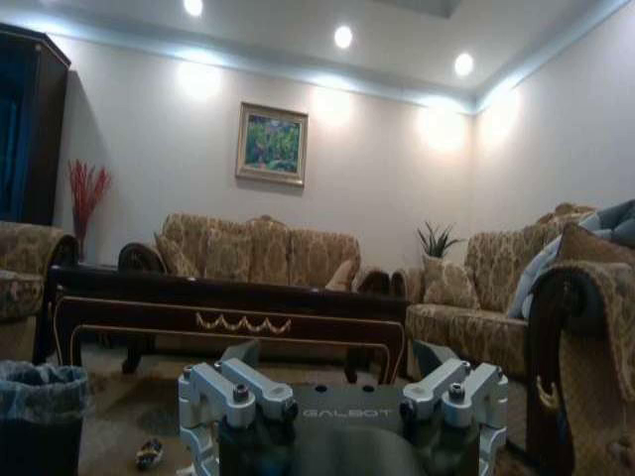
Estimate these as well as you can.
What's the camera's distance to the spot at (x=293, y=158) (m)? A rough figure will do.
The depth is 3.74 metres.
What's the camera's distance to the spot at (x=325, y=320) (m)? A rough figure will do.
It's about 1.63 metres away.
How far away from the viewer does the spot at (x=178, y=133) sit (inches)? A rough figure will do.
139 inches from the camera.
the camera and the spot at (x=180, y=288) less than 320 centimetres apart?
Yep
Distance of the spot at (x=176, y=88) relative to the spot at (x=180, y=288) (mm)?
Around 2672 millimetres.
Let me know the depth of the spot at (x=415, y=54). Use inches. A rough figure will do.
It's about 143 inches away.
